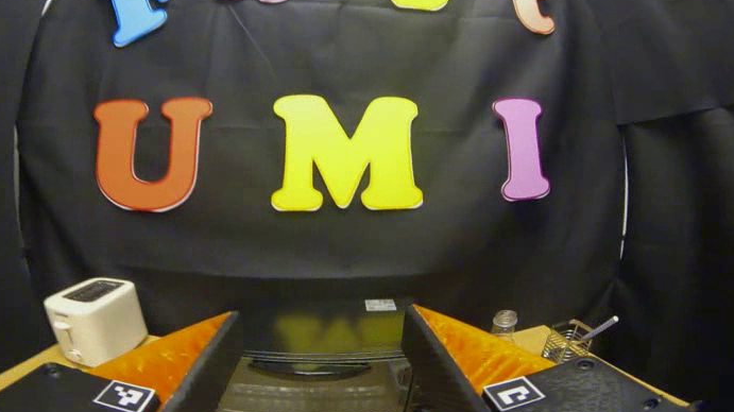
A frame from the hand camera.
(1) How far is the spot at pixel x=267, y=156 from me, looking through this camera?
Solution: Roughly 72.0 cm.
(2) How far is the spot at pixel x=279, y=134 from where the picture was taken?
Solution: About 72.7 cm.
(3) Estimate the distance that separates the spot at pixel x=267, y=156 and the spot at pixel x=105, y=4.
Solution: roughly 69.4 cm
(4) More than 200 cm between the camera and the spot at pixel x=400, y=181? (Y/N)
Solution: N.
